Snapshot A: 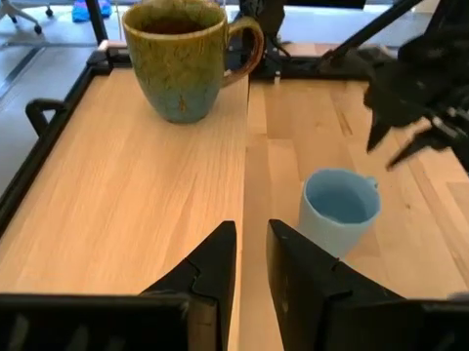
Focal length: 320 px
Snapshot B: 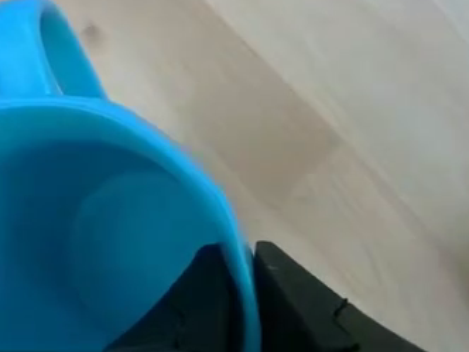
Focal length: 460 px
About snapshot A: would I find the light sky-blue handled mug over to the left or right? Right.
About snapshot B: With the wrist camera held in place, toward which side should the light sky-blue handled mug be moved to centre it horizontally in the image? Right.
